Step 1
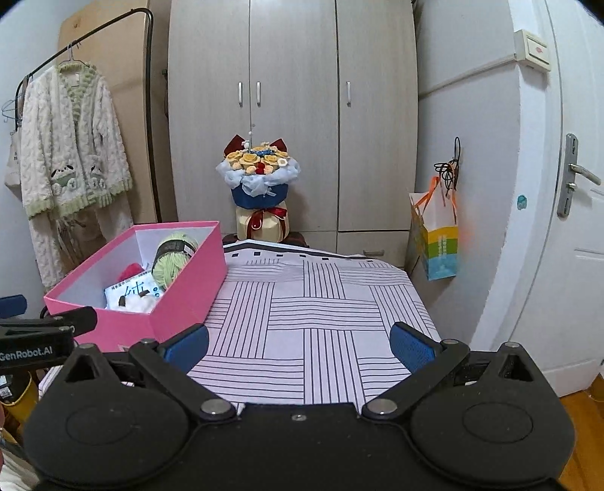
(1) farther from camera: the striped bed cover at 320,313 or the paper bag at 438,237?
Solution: the paper bag
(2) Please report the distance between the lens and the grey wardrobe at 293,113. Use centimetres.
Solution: 101 cm
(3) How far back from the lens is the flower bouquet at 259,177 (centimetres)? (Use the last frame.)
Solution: 85 cm
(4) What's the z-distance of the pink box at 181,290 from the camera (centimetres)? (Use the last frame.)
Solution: 35 cm
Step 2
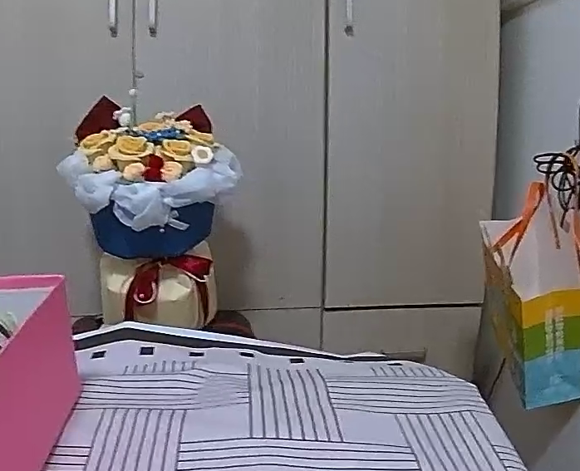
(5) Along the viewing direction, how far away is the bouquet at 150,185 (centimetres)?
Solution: 88 cm
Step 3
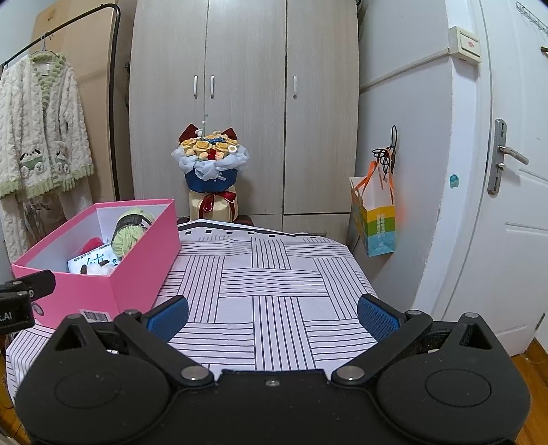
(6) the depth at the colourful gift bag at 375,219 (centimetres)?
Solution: 81 cm
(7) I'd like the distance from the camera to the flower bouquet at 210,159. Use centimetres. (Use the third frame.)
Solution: 87 cm
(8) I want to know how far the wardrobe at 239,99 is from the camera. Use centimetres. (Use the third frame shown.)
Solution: 105 cm
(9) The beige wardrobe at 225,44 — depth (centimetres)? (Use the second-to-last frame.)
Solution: 112 cm
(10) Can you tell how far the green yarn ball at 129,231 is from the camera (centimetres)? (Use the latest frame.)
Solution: 38 cm
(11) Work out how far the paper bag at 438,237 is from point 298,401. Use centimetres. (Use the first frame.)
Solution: 66 cm
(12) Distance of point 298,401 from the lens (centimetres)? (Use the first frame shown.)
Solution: 30 cm
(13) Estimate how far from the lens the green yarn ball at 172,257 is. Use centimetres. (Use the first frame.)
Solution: 40 cm
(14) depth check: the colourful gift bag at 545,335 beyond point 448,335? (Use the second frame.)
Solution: no
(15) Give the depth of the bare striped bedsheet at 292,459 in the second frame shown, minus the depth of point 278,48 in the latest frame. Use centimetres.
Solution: -54 cm
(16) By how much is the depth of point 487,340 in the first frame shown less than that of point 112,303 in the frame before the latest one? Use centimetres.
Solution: 31 cm
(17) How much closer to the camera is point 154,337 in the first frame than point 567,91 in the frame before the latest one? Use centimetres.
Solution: 69 cm
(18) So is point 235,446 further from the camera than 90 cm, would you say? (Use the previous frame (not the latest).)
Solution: no
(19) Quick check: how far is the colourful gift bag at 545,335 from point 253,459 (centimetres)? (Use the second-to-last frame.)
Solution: 53 cm
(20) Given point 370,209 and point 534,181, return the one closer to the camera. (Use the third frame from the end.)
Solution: point 534,181
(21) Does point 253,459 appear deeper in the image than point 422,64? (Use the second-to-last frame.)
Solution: no
